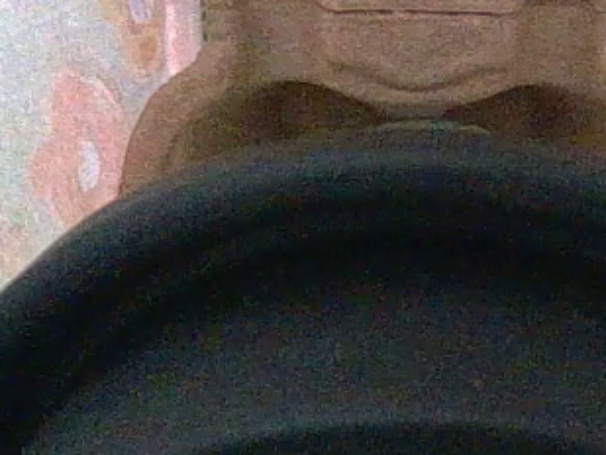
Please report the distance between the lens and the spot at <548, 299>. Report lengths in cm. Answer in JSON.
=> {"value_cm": 6.9}
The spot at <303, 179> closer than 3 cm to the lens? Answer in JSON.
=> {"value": false}
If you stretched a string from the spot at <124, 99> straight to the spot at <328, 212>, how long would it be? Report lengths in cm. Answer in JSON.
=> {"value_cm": 12.6}
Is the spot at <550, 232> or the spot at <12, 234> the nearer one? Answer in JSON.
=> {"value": "spot at <550, 232>"}
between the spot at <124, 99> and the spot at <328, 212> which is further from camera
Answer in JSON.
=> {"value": "spot at <124, 99>"}
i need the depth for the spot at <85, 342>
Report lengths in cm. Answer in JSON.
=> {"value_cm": 8.0}
